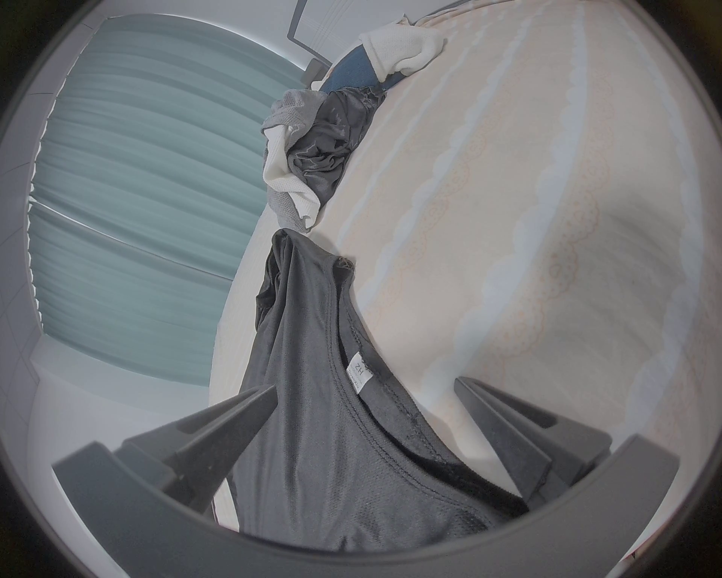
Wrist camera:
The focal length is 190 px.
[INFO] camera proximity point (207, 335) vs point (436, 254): point (436, 254)
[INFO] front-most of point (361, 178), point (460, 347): point (460, 347)
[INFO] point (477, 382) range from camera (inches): 2.8
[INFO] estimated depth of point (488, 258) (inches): 3.3
